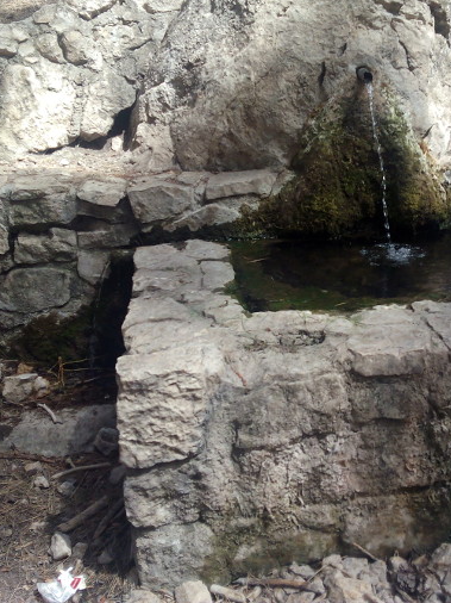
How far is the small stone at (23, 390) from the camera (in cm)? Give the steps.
Edge pixels: (1, 391), (49, 383)
Actual size ≈ 23.9 cm
Apparent size = √((49 - 1)² + (391 - 383)²) = 49 px
Focal length ≈ 740 px
Distance from the camera = focal length · actual size / apparent size = 740 · 23.9 / 49 = 360.9 cm
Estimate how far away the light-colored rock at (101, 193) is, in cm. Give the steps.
Edge pixels: (76, 192), (125, 193)
Actual size ≈ 24.5 cm
Apparent size = √((125 - 76)² + (193 - 192)²) = 49 px
Distance from the camera = focal length · actual size / apparent size = 740 · 24.5 / 49 = 370.0 cm
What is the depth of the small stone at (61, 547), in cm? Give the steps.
Edge pixels: (57, 531), (57, 560)
Actual size ≈ 11.1 cm
Apparent size = 560 - 531 = 29 px
Distance from the camera = focal length · actual size / apparent size = 740 · 11.1 / 29 = 283.2 cm
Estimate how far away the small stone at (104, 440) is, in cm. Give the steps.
Edge pixels: (106, 427), (106, 456)
Actual size ≈ 13.1 cm
Apparent size = 456 - 427 = 29 px
Distance from the camera = focal length · actual size / apparent size = 740 · 13.1 / 29 = 334.3 cm
